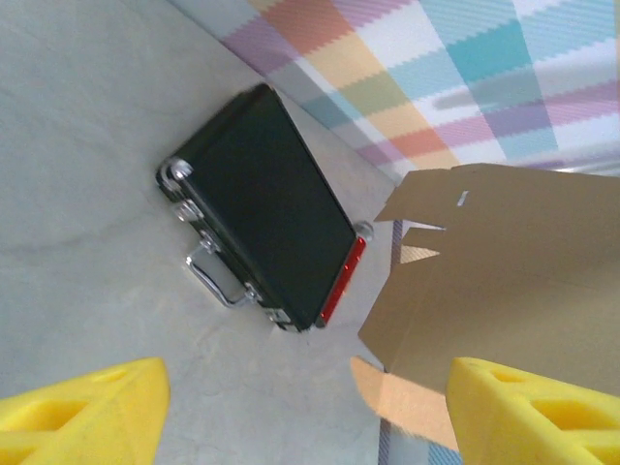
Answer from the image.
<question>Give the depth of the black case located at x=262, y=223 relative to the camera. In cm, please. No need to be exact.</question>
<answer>48</answer>
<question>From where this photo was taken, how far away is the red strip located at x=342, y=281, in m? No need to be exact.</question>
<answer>0.66</answer>
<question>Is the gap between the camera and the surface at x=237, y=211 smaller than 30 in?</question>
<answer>Yep</answer>
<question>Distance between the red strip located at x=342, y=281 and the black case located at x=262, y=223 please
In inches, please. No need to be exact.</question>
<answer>9</answer>
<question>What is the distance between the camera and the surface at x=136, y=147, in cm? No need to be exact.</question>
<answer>43</answer>
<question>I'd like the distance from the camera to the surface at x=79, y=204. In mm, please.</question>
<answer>376</answer>
